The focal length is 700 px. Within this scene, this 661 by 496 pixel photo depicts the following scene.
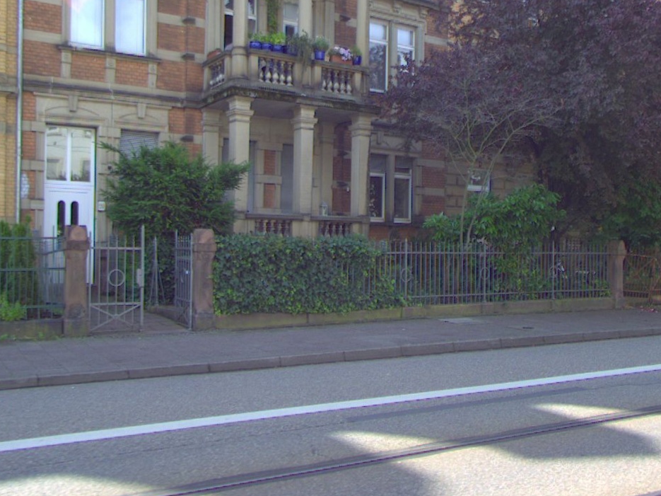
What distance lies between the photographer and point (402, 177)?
21.8 metres

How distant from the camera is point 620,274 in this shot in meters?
17.2

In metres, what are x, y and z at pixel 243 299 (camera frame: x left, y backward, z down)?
(1.47, -11.58, 0.83)

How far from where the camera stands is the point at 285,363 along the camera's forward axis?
872 cm

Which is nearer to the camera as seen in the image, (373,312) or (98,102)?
(373,312)

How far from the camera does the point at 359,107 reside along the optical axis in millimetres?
17533

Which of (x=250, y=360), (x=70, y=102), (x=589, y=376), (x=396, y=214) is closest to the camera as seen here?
(x=589, y=376)

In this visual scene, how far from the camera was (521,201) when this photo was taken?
14625 mm

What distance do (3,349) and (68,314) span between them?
141cm

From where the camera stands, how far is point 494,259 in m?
14.9

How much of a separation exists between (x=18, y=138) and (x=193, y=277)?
22.9 feet

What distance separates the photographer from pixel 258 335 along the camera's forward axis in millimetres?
10286

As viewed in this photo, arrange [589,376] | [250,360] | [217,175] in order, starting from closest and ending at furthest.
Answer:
[589,376] → [250,360] → [217,175]

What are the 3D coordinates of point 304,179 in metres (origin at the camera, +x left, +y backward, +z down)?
(0.65, -16.81, -1.59)

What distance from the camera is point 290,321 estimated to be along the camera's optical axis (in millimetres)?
11805

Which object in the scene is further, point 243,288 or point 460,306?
point 460,306

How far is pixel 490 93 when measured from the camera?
13926 mm

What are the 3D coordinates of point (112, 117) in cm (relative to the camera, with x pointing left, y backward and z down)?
(519, -1626, -297)

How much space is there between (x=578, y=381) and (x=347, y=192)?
10719 mm

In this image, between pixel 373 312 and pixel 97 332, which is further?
pixel 373 312

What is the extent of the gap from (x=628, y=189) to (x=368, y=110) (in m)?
6.38

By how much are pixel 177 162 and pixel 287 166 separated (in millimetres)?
6082

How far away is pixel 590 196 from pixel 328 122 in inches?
278
